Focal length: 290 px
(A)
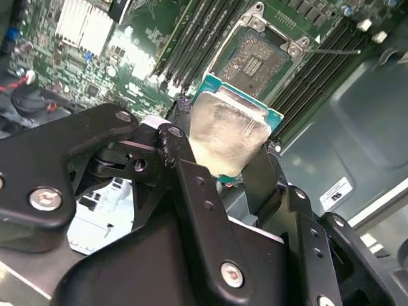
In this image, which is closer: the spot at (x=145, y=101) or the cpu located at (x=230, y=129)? cpu located at (x=230, y=129)
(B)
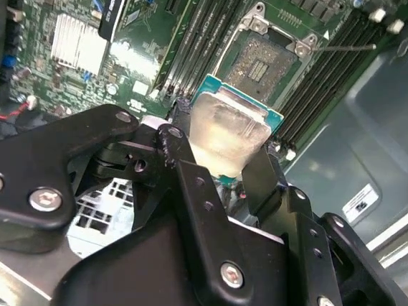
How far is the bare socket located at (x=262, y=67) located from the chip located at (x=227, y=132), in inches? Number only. 5.8
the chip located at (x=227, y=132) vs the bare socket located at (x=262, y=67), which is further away bare socket
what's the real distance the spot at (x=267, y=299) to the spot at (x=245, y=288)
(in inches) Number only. 0.5
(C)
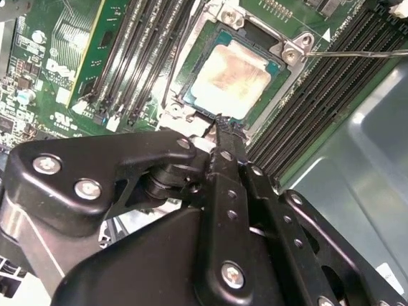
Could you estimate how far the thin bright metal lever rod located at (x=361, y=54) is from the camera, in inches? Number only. 5.4
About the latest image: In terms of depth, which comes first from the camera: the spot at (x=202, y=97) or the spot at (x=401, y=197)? spot at (x=401, y=197)
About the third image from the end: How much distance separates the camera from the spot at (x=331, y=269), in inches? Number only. 3.2
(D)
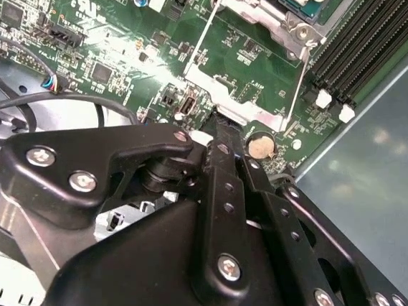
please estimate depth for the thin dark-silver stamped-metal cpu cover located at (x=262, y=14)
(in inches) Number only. 6.3
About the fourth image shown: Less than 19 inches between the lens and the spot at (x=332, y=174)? yes
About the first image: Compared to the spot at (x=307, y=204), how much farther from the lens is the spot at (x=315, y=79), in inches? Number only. 7.0
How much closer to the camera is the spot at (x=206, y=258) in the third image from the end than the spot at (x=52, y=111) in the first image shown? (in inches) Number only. 9.9
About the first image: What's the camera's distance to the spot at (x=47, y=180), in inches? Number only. 2.5
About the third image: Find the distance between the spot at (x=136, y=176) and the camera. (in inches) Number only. 3.8
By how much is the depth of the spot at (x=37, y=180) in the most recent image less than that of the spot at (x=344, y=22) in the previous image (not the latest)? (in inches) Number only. 4.3
